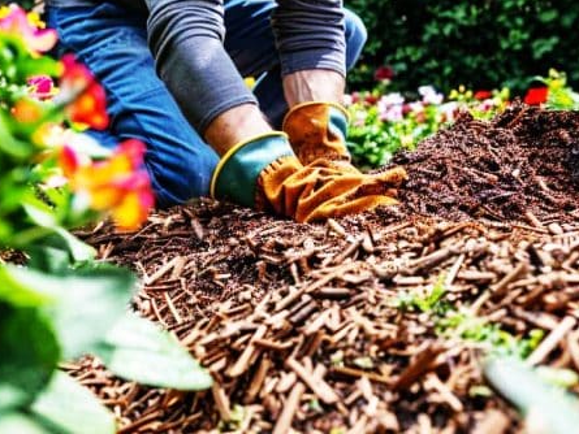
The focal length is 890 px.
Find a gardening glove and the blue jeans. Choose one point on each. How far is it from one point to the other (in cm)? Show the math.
Gardening glove: pixel (298, 182), depth ≈ 118.0 cm
Blue jeans: pixel (150, 94), depth ≈ 157.0 cm
Gap across the image ≈ 29.5 cm
Depth gap = 157.0 - 118.0 = 39.0 cm
Distance = √(gap across the image² + depth gap²) = √(29.5² + 39.0²) = 48.9 cm
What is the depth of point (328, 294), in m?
0.904
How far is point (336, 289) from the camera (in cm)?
90.5
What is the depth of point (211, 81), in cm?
124.6
